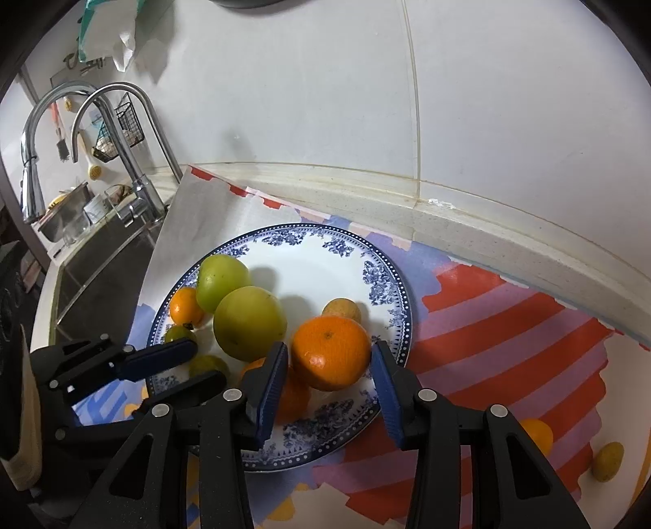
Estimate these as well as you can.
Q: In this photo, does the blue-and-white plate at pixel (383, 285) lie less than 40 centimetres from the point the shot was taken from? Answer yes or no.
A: yes
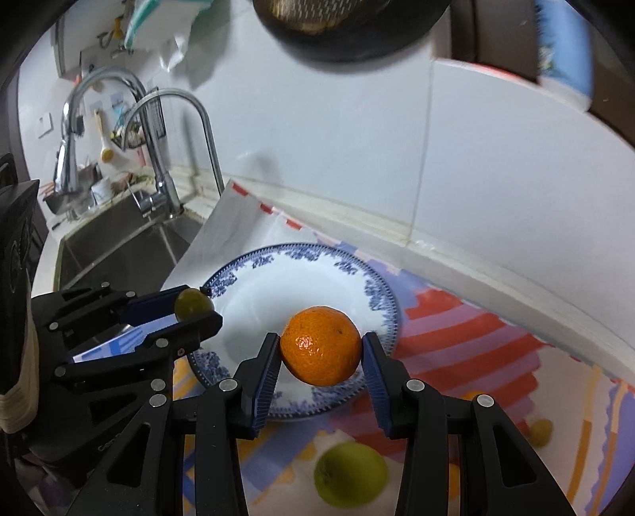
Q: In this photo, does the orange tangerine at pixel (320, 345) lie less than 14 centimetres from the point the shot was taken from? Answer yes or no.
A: yes
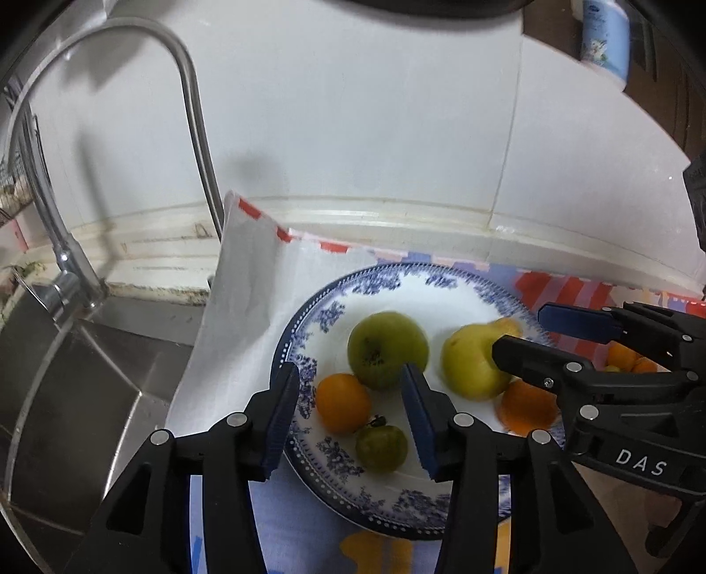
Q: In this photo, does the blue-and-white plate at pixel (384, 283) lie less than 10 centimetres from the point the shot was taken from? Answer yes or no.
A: no
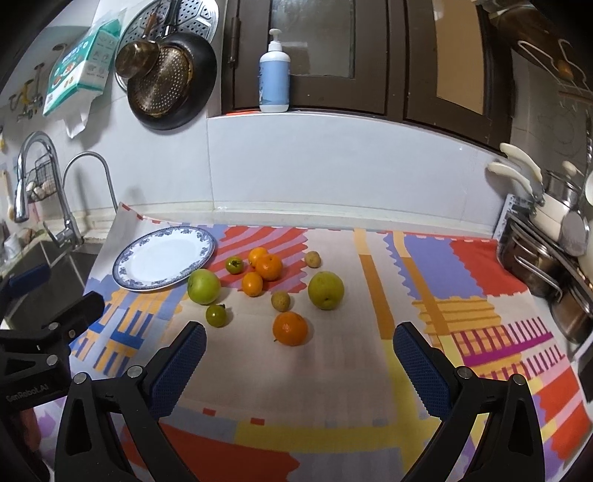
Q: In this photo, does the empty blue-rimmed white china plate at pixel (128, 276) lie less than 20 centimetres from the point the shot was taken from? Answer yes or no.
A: no
